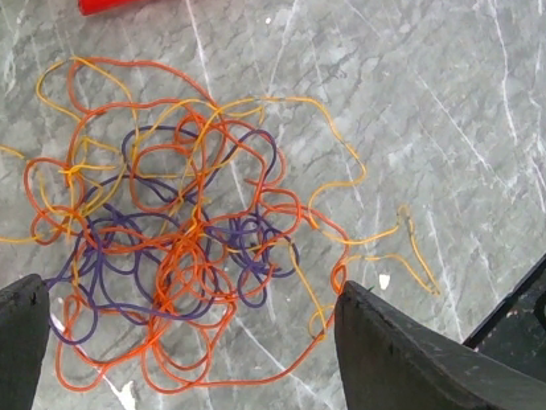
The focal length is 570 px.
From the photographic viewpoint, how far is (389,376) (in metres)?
0.103

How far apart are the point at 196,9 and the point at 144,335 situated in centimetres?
19.5

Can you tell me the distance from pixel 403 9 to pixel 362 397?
13.34 inches

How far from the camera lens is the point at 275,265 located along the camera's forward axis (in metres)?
0.350

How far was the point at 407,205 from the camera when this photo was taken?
1.288 ft

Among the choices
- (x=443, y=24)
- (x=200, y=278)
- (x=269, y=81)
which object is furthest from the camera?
(x=443, y=24)

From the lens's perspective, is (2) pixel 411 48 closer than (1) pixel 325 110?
No

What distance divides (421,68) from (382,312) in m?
0.321

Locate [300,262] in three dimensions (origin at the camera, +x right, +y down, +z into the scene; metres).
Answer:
(0.016, 0.036, 0.358)

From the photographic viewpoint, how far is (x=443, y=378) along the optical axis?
8.5 cm

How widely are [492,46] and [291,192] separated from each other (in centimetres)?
19.6

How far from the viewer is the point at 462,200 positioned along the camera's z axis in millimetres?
411

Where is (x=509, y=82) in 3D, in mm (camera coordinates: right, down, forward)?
(171, -89, 437)

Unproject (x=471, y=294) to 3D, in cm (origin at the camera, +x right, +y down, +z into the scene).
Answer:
(13.6, 6.2, 40.7)

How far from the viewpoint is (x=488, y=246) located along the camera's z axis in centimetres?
41.7

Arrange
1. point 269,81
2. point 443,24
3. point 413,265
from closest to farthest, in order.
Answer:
point 269,81 → point 413,265 → point 443,24

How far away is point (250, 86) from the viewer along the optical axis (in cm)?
35.4

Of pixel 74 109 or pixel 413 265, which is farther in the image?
pixel 413 265

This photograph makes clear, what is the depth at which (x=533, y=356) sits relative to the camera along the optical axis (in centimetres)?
42.3

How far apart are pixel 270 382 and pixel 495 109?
0.253 m

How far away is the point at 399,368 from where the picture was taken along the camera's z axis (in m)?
0.098

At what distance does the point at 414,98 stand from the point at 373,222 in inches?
3.61

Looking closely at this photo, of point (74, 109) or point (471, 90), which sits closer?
point (74, 109)
